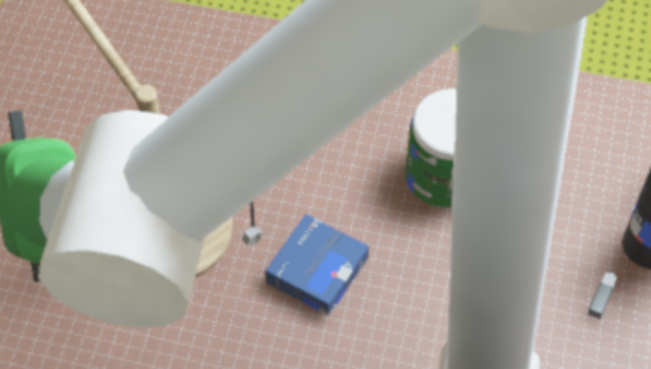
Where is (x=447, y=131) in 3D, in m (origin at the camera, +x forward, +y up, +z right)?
(1.307, 0.053, 0.123)

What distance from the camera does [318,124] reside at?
2.223 ft

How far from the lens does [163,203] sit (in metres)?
0.705

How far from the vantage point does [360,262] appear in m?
1.319

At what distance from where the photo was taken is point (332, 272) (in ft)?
4.270

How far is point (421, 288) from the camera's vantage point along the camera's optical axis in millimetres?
1323

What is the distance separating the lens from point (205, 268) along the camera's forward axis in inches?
51.99

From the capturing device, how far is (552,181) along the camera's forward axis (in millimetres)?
807

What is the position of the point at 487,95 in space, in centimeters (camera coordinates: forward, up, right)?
(72.6, 5.0, 9.1)

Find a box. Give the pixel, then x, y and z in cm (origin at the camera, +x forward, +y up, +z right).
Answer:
(316, 264), at (130.6, -8.2, -1.0)

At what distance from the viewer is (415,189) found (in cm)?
137.0
